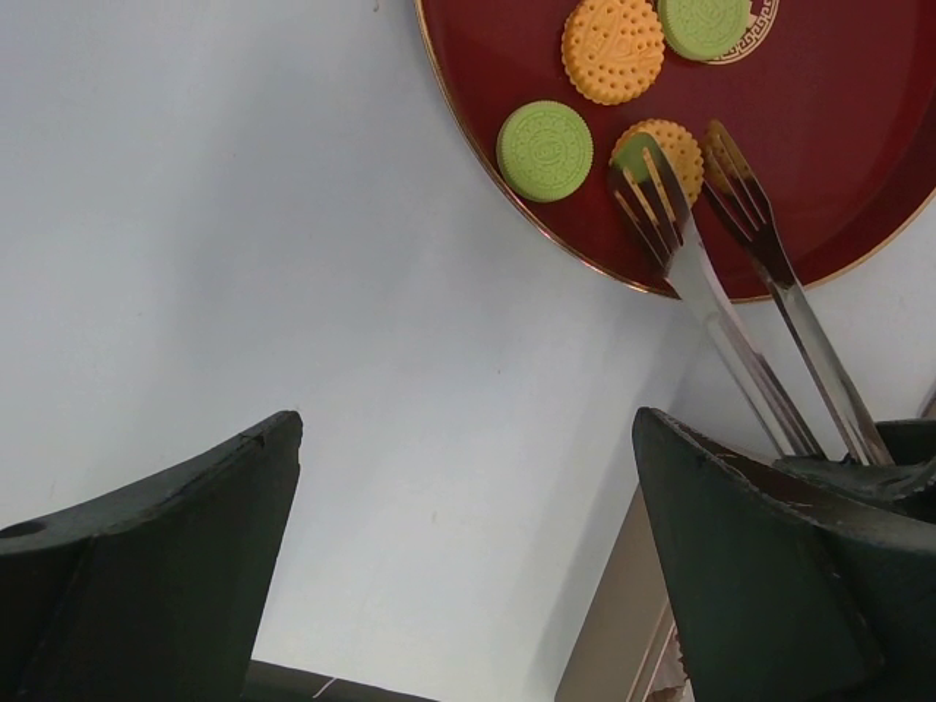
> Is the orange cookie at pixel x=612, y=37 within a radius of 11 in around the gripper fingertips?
Yes.
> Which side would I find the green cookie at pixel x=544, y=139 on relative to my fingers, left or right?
Right.
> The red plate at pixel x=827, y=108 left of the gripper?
No.
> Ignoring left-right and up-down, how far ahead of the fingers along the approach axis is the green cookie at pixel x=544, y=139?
Approx. 15.7 cm.
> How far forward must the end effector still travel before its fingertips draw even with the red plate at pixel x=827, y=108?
Approx. 20.3 cm.
